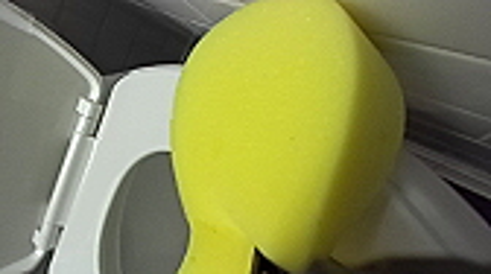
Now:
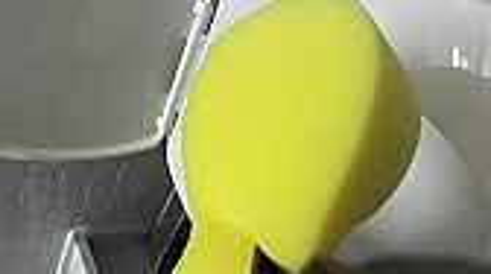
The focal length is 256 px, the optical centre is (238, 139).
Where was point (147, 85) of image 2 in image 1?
[16, 199]
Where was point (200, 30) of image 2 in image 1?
[86, 132]
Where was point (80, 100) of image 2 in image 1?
out of view
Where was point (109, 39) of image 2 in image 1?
out of view
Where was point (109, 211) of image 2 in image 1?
out of view
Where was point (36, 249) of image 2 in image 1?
out of view
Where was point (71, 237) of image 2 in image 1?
out of view
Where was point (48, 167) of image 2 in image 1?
out of view
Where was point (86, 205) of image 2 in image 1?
out of view
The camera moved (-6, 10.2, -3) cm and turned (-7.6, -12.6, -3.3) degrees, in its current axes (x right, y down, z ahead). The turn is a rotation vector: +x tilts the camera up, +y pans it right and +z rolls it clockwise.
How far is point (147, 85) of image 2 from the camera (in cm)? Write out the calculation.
Match in image 1: (16, 199)
Lens distortion: small
Corrected for the turn = (16, 199) rotated by (7.6, 12.6, 3.3) degrees = (101, 149)
Disparity in y = 149 - 85 = 64 px
Pixels from centre = 149 - 139 = 10 px
Depth = (focal length × move down - pixels from centre × move ahead) / disparity = (256 × 10.2 - 10 × (-3)) / 64 = (2611.2 - (-30)) / 64 = 2641.2 / 64 = 41.3 cm
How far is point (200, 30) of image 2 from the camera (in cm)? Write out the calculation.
Match in image 1: (86, 132)
Lens distortion: small
Corrected for the turn = (86, 132) rotated by (7.6, 12.6, 3.3) degrees = (154, 93)
Disparity in y = 93 - 30 = 63 px
Pixels from centre = 93 - 139 = -46 px
Depth = (focal length × move down - pixels from centre × move ahead) / disparity = (256 × 10.2 - (-46) × (-3)) / 63 = (2611.2 - 138) / 63 = 2473.2 / 63 = 39.3 cm
